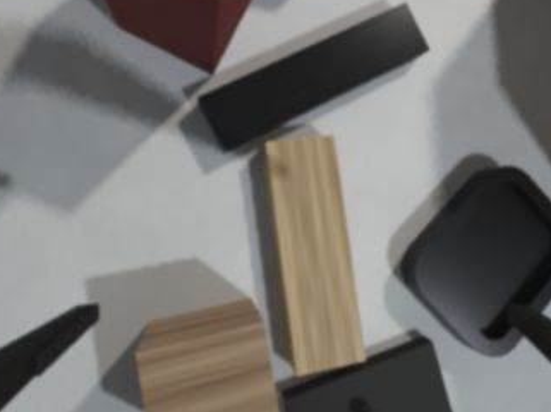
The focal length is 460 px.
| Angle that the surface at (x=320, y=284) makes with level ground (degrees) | 0 |
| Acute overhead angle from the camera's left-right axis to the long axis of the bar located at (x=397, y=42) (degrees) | 28 |
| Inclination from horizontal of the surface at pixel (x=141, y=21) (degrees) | 90 |
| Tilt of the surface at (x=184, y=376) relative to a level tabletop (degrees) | 0 |
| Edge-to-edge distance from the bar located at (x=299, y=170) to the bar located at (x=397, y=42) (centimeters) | 0.4 |
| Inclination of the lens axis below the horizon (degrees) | 81 |
